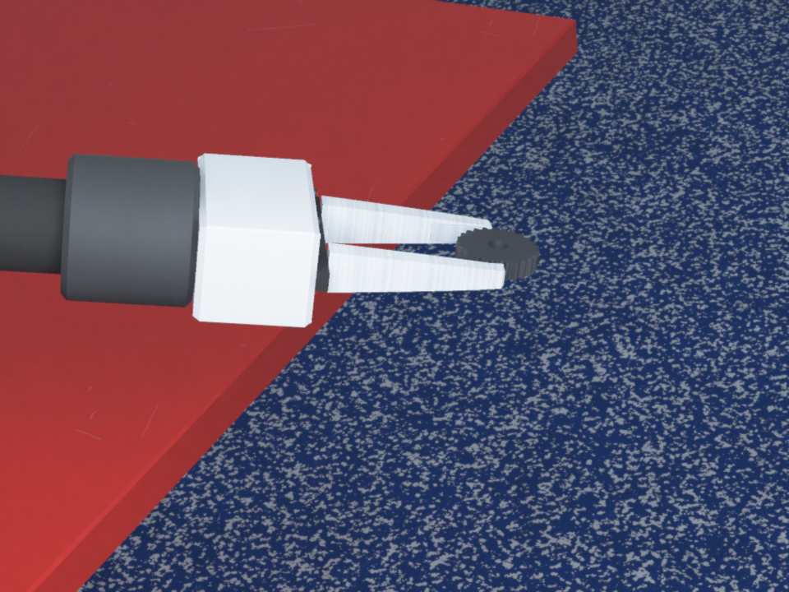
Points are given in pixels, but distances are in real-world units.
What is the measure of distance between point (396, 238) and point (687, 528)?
1.335 meters

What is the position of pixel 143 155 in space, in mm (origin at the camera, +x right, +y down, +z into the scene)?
(-177, -99, 1615)

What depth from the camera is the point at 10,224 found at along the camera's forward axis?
105.9cm

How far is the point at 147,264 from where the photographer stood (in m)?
1.059

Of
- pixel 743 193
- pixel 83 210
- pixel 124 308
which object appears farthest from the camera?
pixel 743 193

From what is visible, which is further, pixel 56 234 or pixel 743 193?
pixel 743 193

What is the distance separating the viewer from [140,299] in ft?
3.531

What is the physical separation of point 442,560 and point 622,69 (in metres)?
1.139

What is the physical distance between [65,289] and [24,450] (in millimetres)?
274

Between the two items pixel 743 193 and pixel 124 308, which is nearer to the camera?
pixel 124 308

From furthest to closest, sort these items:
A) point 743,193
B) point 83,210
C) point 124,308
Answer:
point 743,193, point 124,308, point 83,210

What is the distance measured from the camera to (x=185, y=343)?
4.601 feet

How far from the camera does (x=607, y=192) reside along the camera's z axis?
9.877ft

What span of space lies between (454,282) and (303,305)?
7.3cm

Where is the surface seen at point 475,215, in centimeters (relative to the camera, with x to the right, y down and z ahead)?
(10.6, -10.5, 298.8)

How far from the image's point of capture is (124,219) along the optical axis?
1054 mm

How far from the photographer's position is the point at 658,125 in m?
3.157

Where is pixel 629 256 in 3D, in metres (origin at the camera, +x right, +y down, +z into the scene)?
(0.294, -0.050, 2.871)

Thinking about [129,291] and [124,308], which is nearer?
[129,291]

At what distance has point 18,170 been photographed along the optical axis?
5.289 feet

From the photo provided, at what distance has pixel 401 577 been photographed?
7.767 feet

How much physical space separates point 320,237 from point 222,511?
1467 millimetres

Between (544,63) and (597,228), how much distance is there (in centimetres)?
124.0
